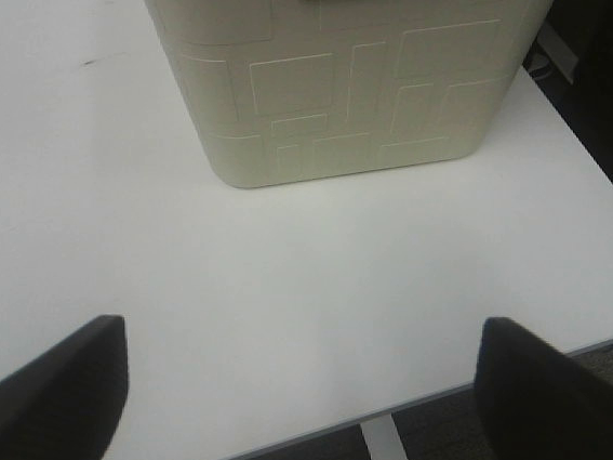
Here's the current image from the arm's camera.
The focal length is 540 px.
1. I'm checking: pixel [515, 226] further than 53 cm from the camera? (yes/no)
No.
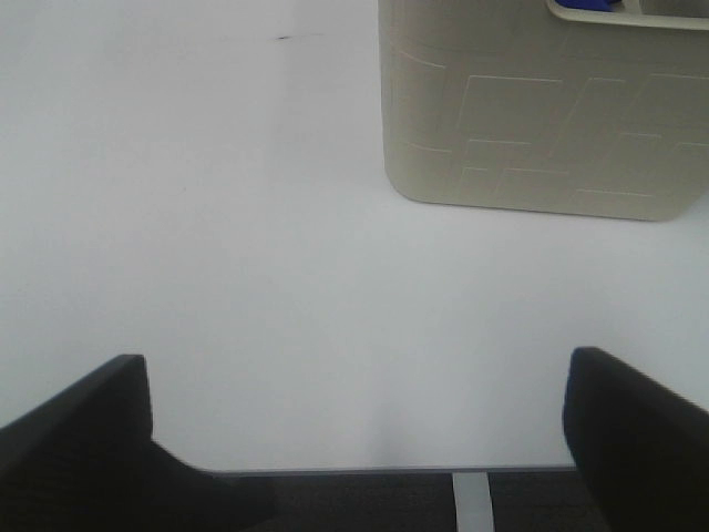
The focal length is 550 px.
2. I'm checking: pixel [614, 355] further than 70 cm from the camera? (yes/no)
No.
